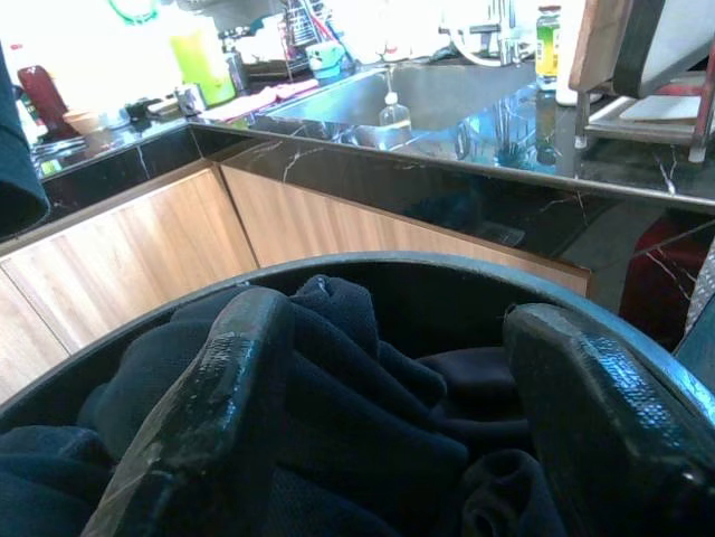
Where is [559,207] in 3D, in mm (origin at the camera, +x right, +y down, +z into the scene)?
(192, -58, 441)

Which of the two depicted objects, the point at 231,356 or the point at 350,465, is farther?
the point at 350,465

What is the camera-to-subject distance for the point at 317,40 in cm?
128.0

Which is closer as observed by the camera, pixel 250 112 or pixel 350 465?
pixel 350 465

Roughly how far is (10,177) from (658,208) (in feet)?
1.370

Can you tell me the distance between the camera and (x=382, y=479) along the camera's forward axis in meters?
0.130

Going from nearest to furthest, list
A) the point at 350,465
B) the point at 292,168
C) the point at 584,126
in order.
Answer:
the point at 350,465 < the point at 584,126 < the point at 292,168

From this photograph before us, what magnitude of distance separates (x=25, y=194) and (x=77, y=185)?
38.17 inches

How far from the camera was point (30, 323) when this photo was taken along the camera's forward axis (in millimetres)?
1006

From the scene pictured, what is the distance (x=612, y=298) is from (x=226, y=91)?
1.143 m

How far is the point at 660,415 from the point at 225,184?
3.930 ft

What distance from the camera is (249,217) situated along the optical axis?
3.806ft

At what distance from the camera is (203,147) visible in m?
1.127

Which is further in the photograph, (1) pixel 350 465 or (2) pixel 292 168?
(2) pixel 292 168

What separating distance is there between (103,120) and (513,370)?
1468 mm

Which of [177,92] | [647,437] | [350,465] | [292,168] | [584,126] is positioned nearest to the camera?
[647,437]

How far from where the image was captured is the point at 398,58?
1.173 meters

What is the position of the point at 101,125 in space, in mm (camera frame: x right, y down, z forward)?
(-734, -400, 1277)

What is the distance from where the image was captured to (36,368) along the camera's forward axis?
1037mm

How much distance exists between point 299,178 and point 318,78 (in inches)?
19.96

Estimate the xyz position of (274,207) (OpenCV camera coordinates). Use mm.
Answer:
(-193, -133, 1012)

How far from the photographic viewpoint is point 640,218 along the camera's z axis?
0.380 meters

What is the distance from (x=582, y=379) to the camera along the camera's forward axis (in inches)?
2.73
